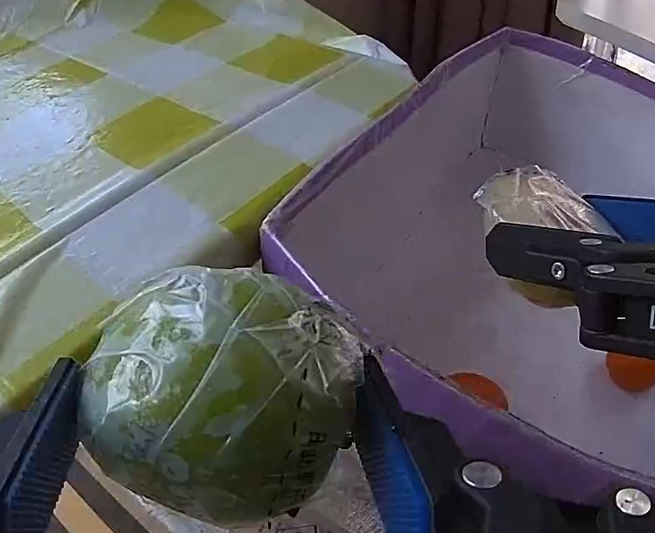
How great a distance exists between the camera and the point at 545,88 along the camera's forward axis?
39.8cm

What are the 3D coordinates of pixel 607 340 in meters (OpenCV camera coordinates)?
(0.069, 0.018, 0.117)

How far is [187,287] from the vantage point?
0.322ft

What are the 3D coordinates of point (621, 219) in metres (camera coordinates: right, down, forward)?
(0.126, -0.017, 0.204)

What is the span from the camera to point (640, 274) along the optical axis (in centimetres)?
11.3

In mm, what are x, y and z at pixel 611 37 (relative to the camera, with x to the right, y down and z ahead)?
(267, -195, 406)

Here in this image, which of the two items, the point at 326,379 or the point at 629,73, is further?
the point at 629,73

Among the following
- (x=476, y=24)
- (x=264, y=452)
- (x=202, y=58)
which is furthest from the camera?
(x=476, y=24)

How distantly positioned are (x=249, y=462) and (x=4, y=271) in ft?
0.55

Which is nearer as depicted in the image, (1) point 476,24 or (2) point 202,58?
(2) point 202,58

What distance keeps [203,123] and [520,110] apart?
27.7cm

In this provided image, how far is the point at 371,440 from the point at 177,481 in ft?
0.12

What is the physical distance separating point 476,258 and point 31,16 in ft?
1.38

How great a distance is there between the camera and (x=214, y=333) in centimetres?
8.9

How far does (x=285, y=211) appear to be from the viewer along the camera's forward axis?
230mm

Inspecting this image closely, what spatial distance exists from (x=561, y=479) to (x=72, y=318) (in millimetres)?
183

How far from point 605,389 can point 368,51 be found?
0.890 feet

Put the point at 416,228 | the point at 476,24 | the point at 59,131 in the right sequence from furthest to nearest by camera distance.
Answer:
1. the point at 476,24
2. the point at 416,228
3. the point at 59,131

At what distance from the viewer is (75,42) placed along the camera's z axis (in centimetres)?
36.3

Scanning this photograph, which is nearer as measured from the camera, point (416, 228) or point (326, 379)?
point (326, 379)

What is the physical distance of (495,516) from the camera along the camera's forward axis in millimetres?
70

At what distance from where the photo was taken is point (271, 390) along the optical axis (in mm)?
87

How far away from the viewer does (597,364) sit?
0.32 meters
